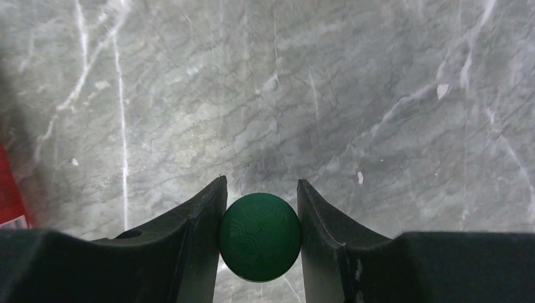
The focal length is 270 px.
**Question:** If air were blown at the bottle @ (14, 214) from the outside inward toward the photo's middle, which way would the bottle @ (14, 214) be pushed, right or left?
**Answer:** right

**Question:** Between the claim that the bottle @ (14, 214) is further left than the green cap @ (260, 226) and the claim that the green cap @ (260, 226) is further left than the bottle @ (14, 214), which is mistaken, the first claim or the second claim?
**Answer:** the second claim

